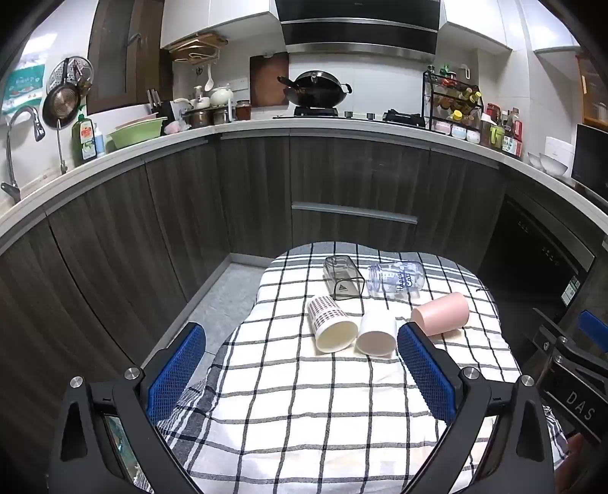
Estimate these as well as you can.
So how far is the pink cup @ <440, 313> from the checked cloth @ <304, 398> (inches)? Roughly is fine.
Just about 11 in.

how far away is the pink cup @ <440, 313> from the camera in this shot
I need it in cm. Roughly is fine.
Roughly 36 cm.

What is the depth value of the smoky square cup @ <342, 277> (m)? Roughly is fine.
0.54 m, roughly.

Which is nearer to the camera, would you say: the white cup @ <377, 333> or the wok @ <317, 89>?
That would be the white cup.

